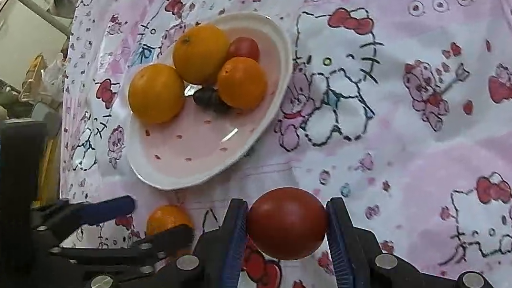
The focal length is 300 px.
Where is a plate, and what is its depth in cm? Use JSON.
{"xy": [183, 152], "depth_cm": 27.2}
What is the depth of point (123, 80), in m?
0.351
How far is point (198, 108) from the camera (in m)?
0.291
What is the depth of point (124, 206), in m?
0.237
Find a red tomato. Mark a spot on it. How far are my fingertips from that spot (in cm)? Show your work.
Where the fingertips would meet: at (289, 214), depth ≈ 12.9 cm
Red tomato: at (241, 46), depth ≈ 26.8 cm
Ahead = object depth − fingertip depth = 26.8 − 12.9 = 13.9 cm
Right of the fingertips ≈ -4.4 cm
Down from the fingertips ≈ -11.8 cm
Total distance = √(ahead² + right² + down²) = √(13.9² + (-4.4)² + (-11.8)²) = 18.8 cm
